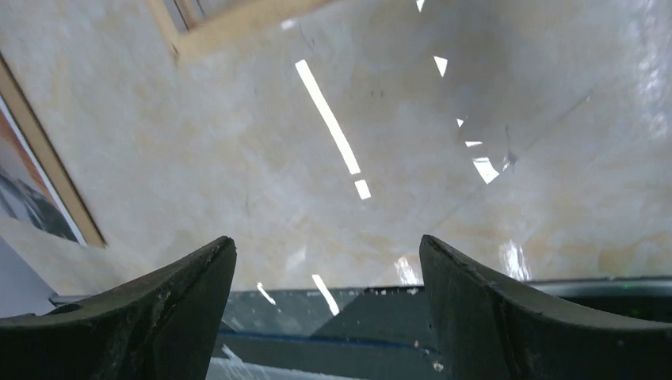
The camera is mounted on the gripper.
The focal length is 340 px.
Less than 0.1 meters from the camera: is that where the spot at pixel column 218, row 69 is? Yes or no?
No.
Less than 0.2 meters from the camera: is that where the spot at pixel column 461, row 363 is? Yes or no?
Yes.
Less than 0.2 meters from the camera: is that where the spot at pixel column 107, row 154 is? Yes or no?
No.
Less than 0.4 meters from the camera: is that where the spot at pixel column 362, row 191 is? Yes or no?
Yes.
